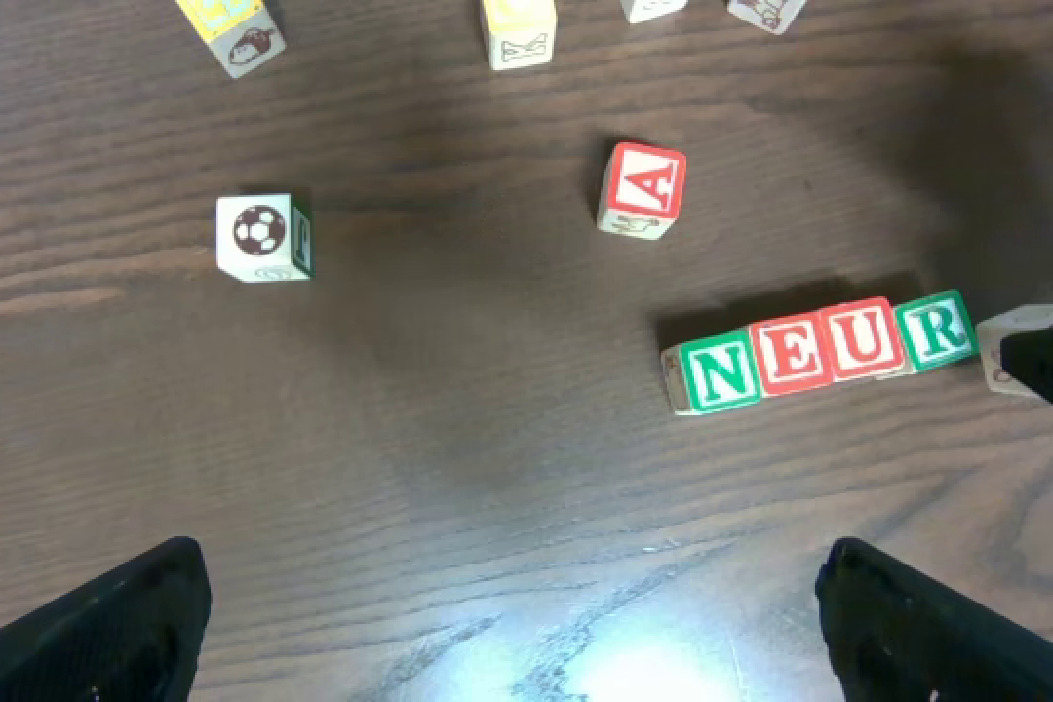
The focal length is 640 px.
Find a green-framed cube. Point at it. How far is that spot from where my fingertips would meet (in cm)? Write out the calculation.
Where the fingertips would meet: at (501, 578), depth: about 9.5 cm
Green-framed cube: at (935, 320), depth: about 25.6 cm
Forward = object depth - fingertip depth = 25.6 - 9.5 = 16.1 cm
Right of the fingertips: about 17.5 cm
Down from the fingertips: about -4.8 cm
Total distance = sqrt(forward^2 + right^2 + down^2) = sqrt(16.1^2 + 17.5^2 + (-4.8)^2) = 24.3 cm
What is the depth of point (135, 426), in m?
0.275
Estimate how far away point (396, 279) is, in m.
0.284
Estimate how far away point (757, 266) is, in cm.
28.8
